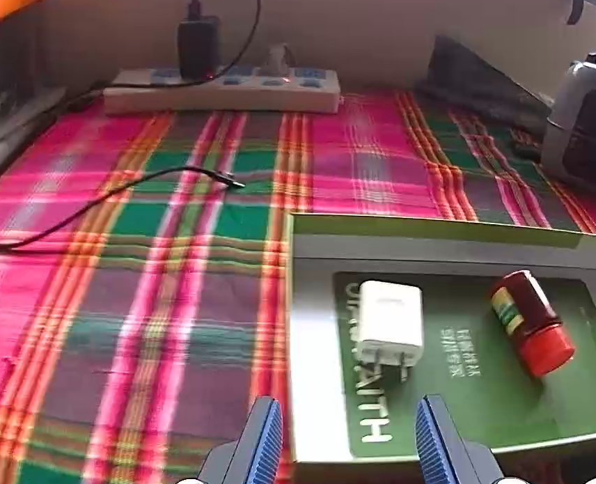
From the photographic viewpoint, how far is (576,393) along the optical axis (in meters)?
0.198

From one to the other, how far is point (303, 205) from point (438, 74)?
326 millimetres

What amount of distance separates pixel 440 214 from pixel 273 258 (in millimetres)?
137

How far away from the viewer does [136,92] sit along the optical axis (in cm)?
41.9

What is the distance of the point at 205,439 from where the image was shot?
176mm

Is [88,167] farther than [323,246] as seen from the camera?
Yes

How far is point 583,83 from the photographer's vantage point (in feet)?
1.057

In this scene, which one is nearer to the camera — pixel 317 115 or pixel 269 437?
pixel 269 437

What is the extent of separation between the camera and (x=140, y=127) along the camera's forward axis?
402 millimetres

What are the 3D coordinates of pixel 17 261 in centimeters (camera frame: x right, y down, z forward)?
(-19.8, 0.7, 25.5)

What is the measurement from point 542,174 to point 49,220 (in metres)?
0.459

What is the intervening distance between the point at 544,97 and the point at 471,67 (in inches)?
4.09

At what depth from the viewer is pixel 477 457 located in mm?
79

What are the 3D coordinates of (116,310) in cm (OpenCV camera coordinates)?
(-10.6, 3.7, 23.1)

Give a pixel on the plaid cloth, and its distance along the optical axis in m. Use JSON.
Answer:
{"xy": [124, 313], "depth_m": 0.230}

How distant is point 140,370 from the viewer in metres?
0.202

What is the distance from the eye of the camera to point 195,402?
0.191 m

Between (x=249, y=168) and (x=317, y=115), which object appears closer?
(x=249, y=168)
